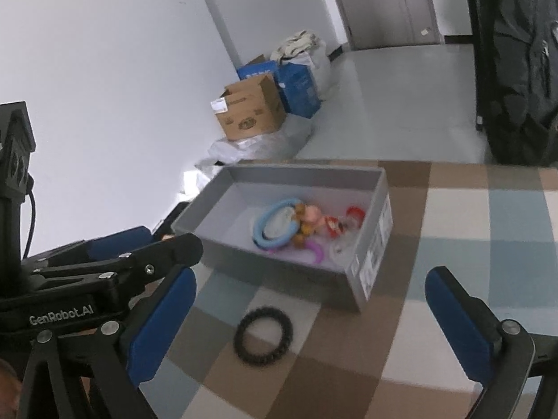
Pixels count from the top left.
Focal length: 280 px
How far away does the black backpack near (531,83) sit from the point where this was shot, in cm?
27.5 cm
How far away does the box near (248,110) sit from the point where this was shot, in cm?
110.9 cm
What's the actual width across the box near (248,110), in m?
0.287 m
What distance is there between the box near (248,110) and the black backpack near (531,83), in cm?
102.9 cm
